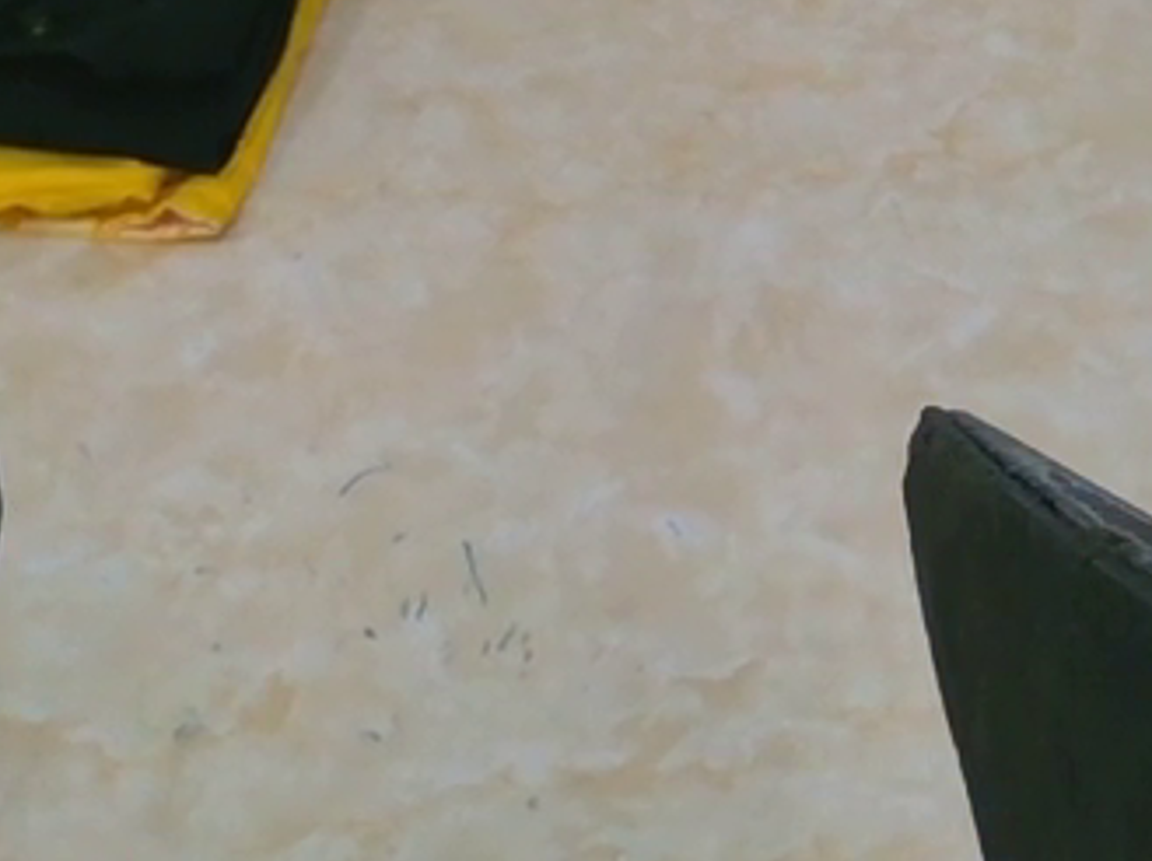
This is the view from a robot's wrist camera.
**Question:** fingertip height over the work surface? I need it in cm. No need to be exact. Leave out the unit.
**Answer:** 32

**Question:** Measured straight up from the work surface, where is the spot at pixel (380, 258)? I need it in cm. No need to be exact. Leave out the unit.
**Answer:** 0

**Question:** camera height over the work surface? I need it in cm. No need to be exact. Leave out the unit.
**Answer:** 44

